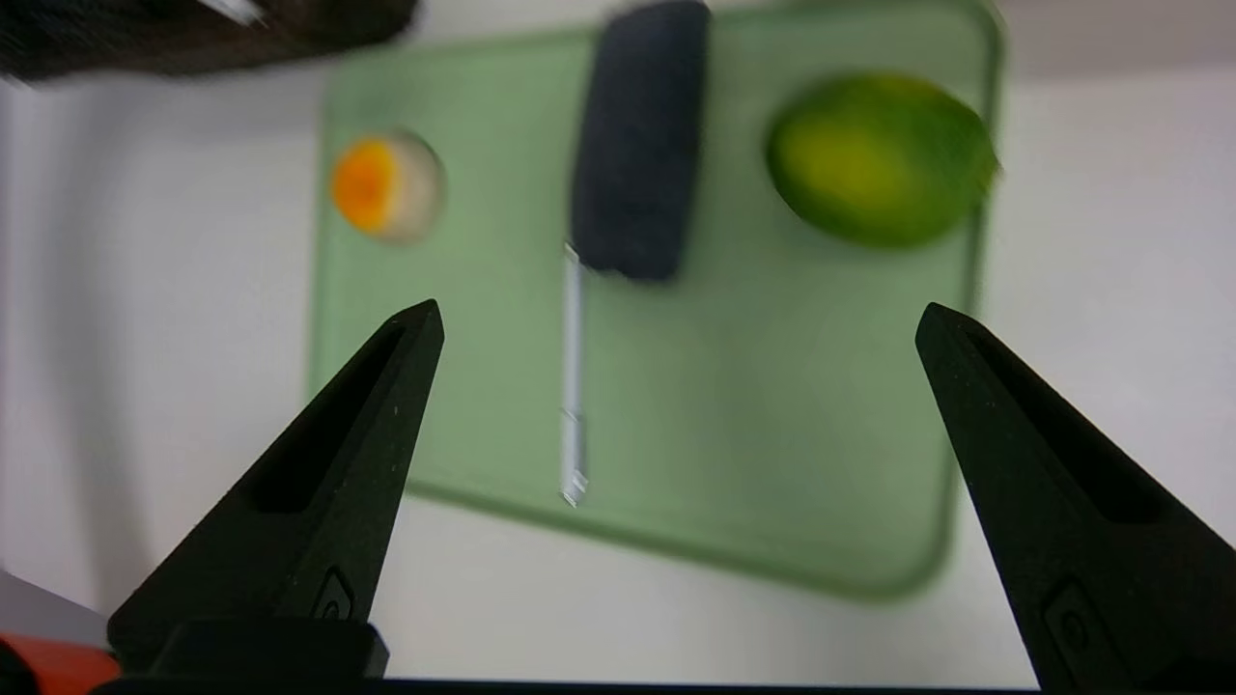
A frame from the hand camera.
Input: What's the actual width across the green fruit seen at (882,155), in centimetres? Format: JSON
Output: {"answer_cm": 8.2}
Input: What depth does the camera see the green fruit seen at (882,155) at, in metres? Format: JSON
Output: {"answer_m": 0.220}
